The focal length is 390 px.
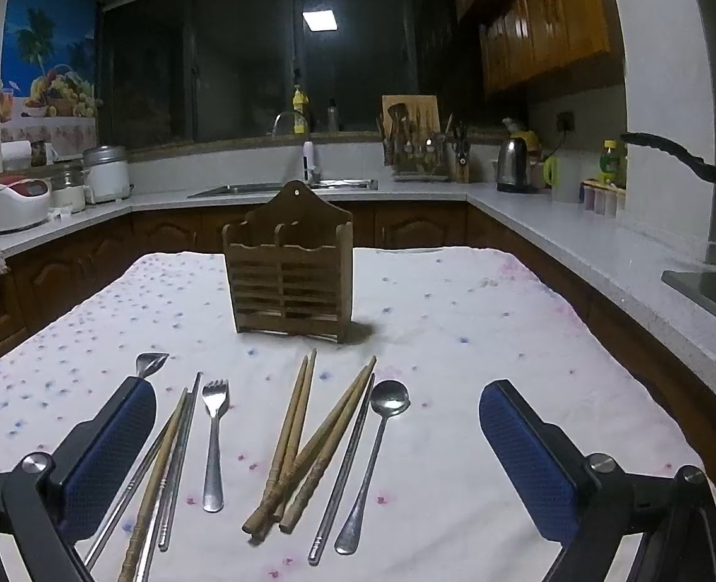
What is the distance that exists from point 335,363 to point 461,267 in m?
0.359

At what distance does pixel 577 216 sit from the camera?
0.956 metres

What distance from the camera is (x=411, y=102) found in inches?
64.81

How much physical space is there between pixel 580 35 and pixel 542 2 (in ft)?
0.937

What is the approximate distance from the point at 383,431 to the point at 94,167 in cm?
188.9

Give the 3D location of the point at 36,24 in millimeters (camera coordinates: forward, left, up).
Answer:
(1134, 1666, 1408)

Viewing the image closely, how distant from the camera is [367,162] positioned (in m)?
1.841

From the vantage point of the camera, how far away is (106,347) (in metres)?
0.411

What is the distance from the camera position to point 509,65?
4.545ft

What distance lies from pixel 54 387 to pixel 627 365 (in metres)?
0.718

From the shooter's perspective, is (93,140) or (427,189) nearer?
(427,189)

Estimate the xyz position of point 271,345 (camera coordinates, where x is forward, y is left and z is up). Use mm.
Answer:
(443, 100, -64)

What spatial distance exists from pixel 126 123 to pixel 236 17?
929 mm

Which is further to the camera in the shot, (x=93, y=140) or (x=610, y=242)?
(x=93, y=140)

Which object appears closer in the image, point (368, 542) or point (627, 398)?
point (368, 542)

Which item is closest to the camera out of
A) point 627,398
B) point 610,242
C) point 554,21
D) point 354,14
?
point 627,398

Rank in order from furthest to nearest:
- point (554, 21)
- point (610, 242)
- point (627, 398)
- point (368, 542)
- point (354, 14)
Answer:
point (354, 14), point (554, 21), point (610, 242), point (627, 398), point (368, 542)

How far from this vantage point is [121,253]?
139.5 cm

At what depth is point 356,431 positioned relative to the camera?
306mm

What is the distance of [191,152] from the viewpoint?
1844 millimetres

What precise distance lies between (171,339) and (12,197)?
1.159 m

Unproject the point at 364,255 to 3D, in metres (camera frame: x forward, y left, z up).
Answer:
(0.742, -0.014, 0.068)

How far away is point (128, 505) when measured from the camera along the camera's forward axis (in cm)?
21.1
